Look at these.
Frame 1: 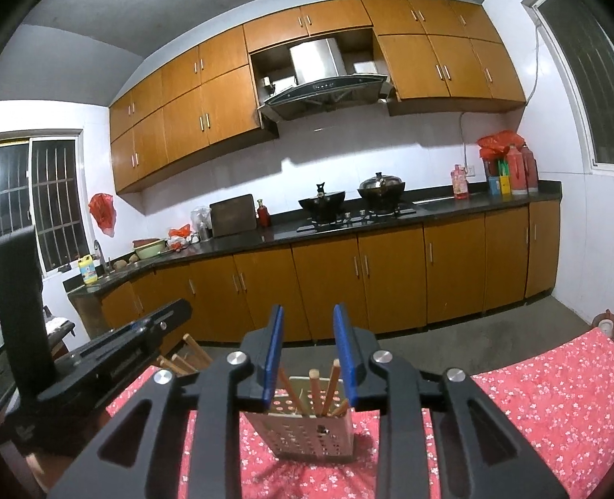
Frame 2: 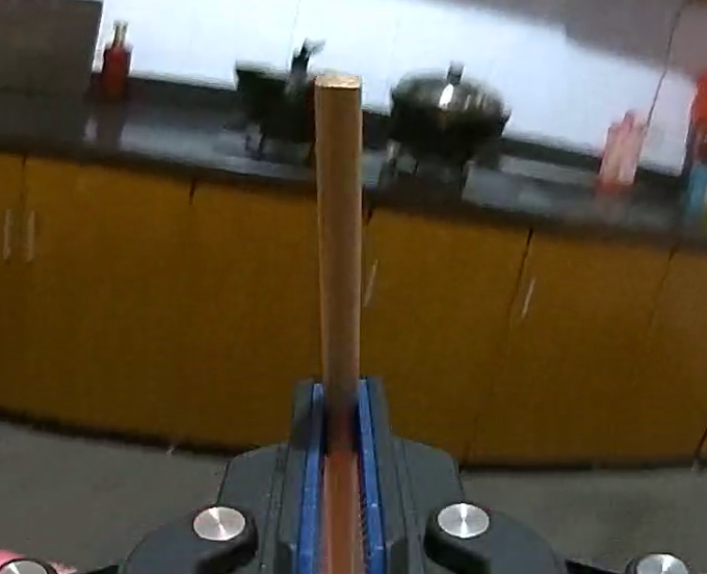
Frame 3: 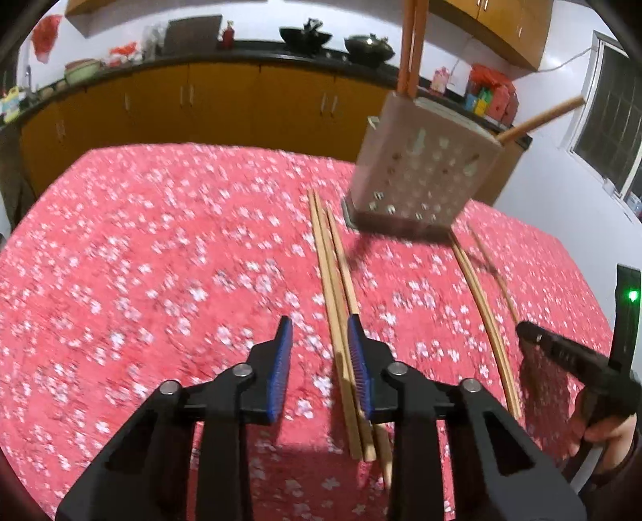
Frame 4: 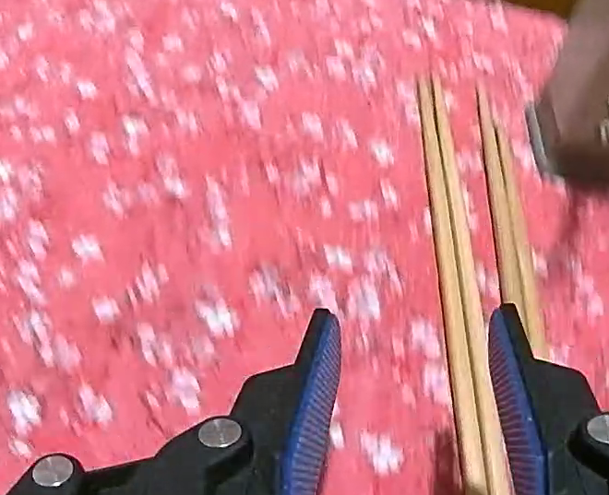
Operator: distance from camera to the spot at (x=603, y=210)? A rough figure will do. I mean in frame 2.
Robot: 1.6 meters.
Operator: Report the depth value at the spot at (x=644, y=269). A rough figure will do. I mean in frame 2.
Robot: Depth: 1.5 meters.
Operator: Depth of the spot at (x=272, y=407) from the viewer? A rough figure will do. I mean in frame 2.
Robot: I'd say 1.5 meters.
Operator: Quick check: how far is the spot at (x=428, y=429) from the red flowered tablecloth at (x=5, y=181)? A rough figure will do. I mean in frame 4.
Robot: roughly 0.2 meters
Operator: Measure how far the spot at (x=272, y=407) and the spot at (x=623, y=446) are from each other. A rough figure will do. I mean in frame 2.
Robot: That's roughly 1.0 meters.
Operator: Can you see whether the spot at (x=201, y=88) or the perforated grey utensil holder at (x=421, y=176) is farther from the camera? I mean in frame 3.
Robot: The spot at (x=201, y=88) is more distant.
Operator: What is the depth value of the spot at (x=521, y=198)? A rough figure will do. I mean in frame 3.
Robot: Estimated at 1.4 meters.
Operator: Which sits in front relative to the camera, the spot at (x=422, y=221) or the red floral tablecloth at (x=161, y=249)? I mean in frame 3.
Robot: Pretty sure it's the red floral tablecloth at (x=161, y=249).
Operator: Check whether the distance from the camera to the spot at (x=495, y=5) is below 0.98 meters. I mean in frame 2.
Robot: no
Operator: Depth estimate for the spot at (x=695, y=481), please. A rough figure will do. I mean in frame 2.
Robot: Depth: 1.8 meters.
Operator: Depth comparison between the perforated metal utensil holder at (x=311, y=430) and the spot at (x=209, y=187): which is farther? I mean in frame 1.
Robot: The spot at (x=209, y=187), it's more distant.
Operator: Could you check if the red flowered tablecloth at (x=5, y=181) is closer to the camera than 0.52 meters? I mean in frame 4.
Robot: yes
